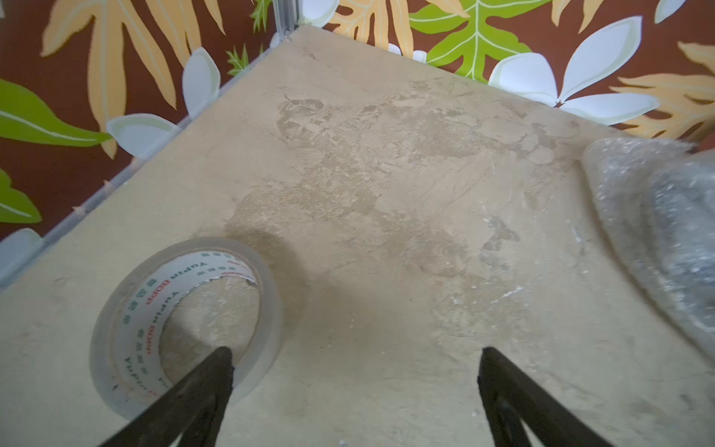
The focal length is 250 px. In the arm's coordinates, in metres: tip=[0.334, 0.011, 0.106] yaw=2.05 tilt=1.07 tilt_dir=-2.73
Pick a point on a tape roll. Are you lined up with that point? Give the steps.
Tape roll: pixel (130, 379)
Spot straight below the gripper: (341, 379)
Offset right in the picture ~ -0.112 m
Offset up in the picture ~ -0.003 m
Picture right, in the arm's axes = (cos(yaw), sin(yaw)) = (cos(2.05), sin(2.05)) = (-0.461, 0.887)
Picture up, in the arm's axes = (-sin(yaw), cos(yaw)) = (-0.887, -0.461)
Move = offset right * picture right + offset up * picture up = -0.112 * (-0.461, 0.887) + (-0.003) * (-0.887, -0.461) = (0.054, -0.098) m
Goal = tip + move = (0.334, 0.011) + (0.054, -0.098) = (0.388, -0.087) m
Length of the move = sqrt(0.054**2 + (-0.098)**2) = 0.112 m
Lined up (within 0.02 m)? 0.112 >= 0.02, so no
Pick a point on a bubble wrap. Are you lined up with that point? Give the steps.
Bubble wrap: pixel (651, 183)
Spot straight below the gripper: (341, 379)
Offset right in the picture ~ 0.286 m
Offset up in the picture ~ 0.148 m
Picture right, in the arm's axes = (cos(yaw), sin(yaw)) = (cos(2.05), sin(2.05)) = (-0.461, 0.887)
Picture up, in the arm's axes = (-sin(yaw), cos(yaw)) = (-0.887, -0.461)
Move = offset right * picture right + offset up * picture up = 0.286 * (-0.461, 0.887) + 0.148 * (-0.887, -0.461) = (-0.263, 0.185) m
Goal = tip + move = (0.334, 0.011) + (-0.263, 0.185) = (0.071, 0.196) m
Length of the move = sqrt((-0.263)**2 + 0.185**2) = 0.322 m
Lined up (within 0.02 m)? 0.322 >= 0.02, so no
